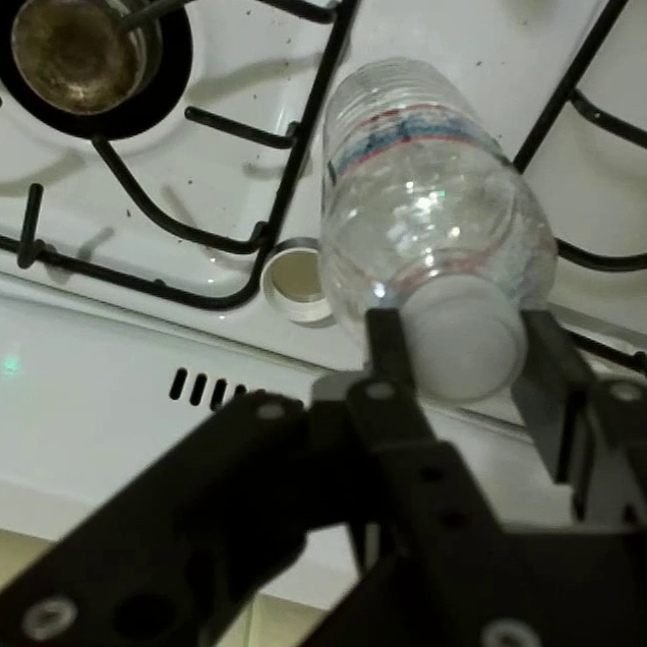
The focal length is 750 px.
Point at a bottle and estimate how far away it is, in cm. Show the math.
Pixel: (438, 238)
Edges: (330, 302), (513, 168)
Span in the image = √((513 − 330)² + (302 − 168)²) = 227 px
True span ≈ 5.8 cm
Depth = focal length × true span ÷ span in the image = 750 × 5.8 ÷ 227 = 19.2 cm
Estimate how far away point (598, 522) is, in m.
0.117
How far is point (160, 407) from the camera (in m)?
0.379
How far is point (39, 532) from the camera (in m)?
0.352
